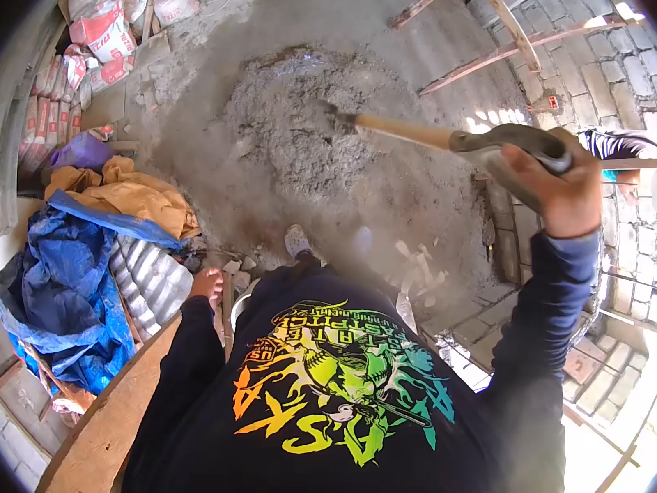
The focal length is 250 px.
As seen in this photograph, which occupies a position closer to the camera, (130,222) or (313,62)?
(130,222)

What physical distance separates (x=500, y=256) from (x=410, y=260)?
761 millimetres

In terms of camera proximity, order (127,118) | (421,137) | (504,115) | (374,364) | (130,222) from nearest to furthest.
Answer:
(374,364) → (421,137) → (130,222) → (127,118) → (504,115)

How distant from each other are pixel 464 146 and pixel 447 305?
148.9cm

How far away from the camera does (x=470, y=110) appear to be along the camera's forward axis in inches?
55.19

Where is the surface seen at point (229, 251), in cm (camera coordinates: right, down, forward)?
(-55.8, 2.7, 134.7)

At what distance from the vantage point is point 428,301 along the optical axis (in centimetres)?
152.4

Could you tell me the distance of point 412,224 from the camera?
1461 mm

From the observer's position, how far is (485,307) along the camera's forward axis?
1.340m

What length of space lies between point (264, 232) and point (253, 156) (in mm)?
429

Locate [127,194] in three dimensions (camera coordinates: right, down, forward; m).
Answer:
(-0.941, -0.247, 0.889)

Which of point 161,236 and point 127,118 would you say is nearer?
point 161,236

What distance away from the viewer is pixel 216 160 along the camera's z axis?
4.204 feet

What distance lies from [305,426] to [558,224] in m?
0.263

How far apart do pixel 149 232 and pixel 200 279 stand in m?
0.604

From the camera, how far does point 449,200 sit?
1460 millimetres

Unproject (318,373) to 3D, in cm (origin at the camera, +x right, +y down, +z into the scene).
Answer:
(-1.0, 12.0, 21.7)

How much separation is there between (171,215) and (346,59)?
1.328 m

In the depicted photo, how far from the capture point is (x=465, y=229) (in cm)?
150.6

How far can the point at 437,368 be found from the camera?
247 millimetres

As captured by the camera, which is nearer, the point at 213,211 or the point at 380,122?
the point at 380,122

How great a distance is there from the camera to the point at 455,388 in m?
0.213

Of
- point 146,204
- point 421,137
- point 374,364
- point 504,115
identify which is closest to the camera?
point 374,364
